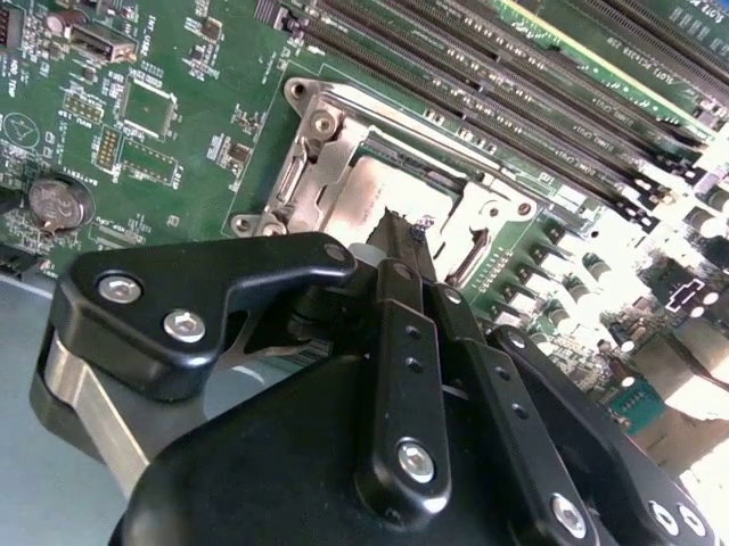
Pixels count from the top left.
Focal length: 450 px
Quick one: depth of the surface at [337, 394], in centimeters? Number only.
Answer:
7.8
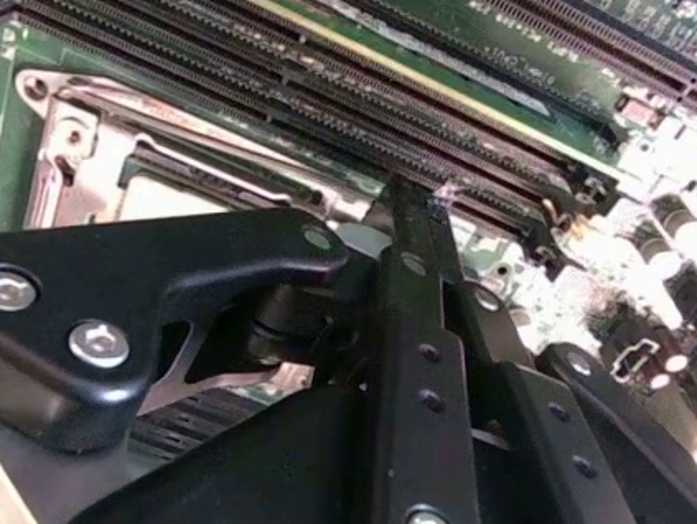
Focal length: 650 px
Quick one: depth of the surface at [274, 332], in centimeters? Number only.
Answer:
10.8
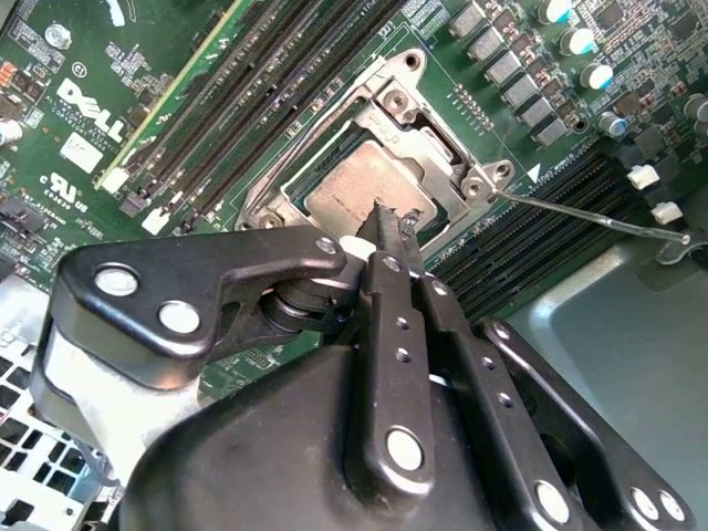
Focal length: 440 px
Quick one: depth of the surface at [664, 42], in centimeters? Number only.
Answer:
15.2
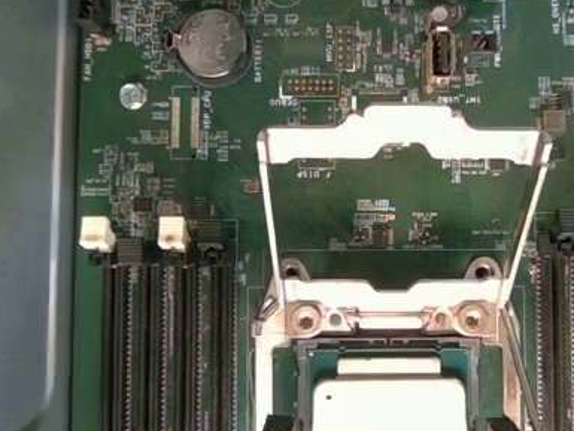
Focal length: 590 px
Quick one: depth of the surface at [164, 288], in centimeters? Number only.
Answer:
17.2
